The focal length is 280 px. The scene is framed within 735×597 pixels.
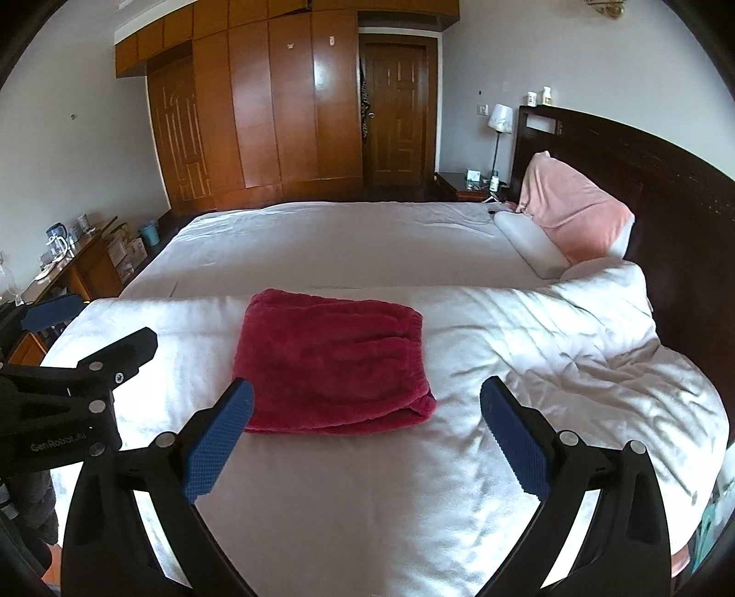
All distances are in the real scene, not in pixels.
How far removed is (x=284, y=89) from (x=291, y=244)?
183.4 cm

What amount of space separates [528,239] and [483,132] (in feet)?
4.292

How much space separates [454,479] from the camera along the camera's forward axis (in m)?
0.336

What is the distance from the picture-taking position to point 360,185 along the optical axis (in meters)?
2.550

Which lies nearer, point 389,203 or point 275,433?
point 275,433

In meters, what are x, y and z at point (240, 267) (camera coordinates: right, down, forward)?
(-0.463, -0.126, 1.005)

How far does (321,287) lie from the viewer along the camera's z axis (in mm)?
903

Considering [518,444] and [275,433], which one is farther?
[275,433]

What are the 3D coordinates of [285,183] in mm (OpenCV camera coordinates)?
(-744, -1124, 2503)

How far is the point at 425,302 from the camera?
58.7 cm

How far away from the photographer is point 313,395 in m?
0.419

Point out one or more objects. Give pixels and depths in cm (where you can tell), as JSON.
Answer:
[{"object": "dark headboard", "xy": [666, 184]}, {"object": "door", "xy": [395, 115], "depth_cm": 281.6}, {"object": "lamp", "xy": [500, 122], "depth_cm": 130.4}]

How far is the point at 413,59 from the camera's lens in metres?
2.318

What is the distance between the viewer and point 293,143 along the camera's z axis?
225.5cm

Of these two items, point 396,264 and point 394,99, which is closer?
point 396,264

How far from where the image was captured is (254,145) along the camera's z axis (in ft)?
7.342

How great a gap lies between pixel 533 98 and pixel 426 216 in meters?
0.978

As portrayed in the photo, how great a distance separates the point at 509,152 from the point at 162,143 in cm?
369.3
